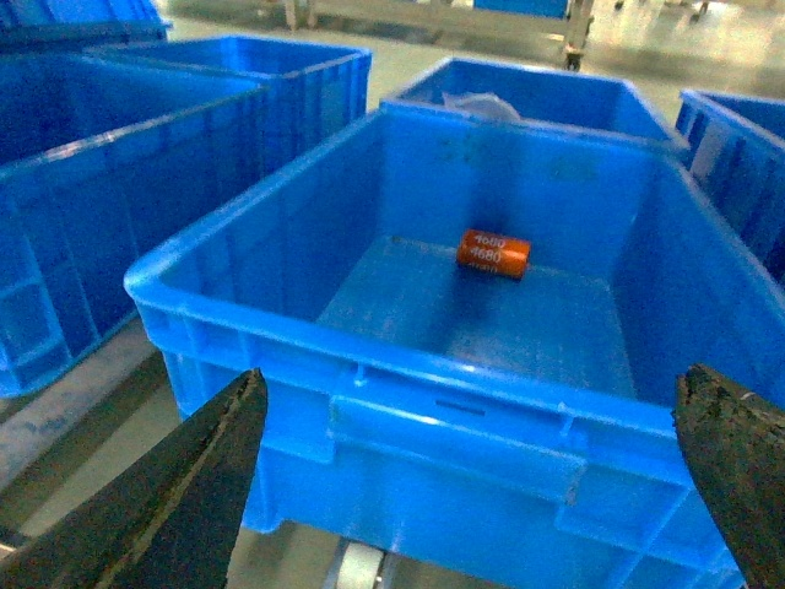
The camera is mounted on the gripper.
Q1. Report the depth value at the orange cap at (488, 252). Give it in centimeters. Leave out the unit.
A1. 56.5

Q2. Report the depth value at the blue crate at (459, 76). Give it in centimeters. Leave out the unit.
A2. 86.2

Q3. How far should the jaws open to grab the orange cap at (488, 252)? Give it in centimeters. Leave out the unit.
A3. 4.4

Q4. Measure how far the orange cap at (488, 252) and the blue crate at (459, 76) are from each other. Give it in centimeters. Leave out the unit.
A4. 45.3

